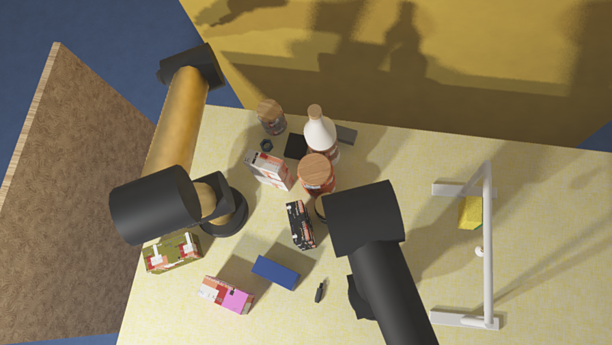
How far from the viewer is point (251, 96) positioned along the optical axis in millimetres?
1850

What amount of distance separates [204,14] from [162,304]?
2.686 ft

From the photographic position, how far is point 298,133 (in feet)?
4.232

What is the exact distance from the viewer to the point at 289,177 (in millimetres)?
1196

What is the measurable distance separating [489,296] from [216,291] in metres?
0.622

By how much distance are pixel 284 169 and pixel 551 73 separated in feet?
2.691

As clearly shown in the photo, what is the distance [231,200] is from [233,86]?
0.788 meters

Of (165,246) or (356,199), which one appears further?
(165,246)

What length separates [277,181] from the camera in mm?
1166

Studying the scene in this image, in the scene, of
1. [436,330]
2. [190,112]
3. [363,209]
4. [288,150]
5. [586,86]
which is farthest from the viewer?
[586,86]

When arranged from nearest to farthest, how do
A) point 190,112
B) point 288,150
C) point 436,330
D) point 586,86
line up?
point 190,112
point 436,330
point 288,150
point 586,86

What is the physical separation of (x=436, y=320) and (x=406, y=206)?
28.6cm

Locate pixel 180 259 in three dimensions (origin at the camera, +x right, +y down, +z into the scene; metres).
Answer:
(-0.317, 0.218, 1.157)

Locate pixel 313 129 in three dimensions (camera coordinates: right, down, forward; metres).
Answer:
(0.016, -0.098, 1.037)

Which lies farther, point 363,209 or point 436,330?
point 436,330

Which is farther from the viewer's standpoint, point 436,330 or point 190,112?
point 436,330

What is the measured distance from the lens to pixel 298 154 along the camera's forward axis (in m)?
1.248

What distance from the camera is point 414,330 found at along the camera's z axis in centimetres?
66.6

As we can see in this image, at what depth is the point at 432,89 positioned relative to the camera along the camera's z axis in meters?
1.519

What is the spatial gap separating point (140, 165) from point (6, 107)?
113.0 cm

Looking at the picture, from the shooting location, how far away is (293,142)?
1260mm

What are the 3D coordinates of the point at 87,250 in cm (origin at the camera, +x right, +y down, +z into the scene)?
(-65.7, 23.3, 137.8)

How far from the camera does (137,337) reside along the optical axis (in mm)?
1186
